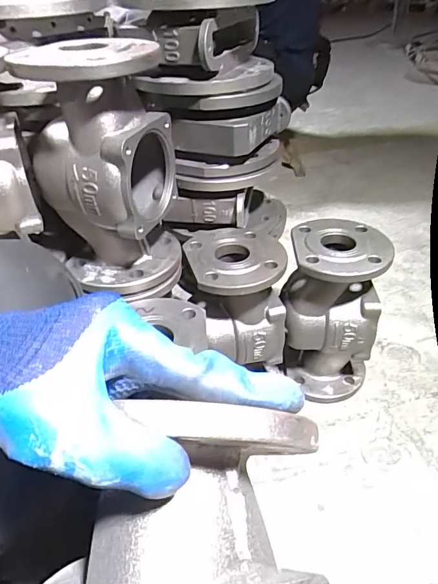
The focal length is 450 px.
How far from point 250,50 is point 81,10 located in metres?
0.26

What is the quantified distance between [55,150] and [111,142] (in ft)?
0.26

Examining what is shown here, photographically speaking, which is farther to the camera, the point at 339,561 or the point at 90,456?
the point at 339,561

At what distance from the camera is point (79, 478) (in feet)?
0.55

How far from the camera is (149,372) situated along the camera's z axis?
0.655 ft

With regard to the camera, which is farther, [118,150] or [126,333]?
[118,150]

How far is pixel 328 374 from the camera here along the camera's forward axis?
78.6cm

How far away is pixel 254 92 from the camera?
0.61m

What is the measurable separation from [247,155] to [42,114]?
0.945 feet

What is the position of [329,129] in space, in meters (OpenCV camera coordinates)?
(0.453, -0.668, 1.839)

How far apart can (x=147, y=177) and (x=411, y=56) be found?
248.8 cm

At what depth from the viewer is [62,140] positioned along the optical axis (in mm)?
537

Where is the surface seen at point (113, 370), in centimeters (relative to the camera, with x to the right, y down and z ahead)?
(-4.7, 3.5, 19.8)

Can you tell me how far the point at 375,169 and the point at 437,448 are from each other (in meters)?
0.98

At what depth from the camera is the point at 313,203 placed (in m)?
1.34

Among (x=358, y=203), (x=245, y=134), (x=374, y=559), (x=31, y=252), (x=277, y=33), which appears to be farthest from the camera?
(x=358, y=203)

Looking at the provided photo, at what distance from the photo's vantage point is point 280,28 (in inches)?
45.85

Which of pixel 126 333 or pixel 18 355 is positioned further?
pixel 126 333

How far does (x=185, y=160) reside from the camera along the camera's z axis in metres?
0.68

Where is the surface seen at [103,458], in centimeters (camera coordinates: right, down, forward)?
(-4.4, 6.4, 17.1)

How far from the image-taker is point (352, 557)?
22.18 inches

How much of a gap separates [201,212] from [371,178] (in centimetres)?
87.0

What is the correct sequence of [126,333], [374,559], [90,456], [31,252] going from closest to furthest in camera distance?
[90,456]
[126,333]
[31,252]
[374,559]
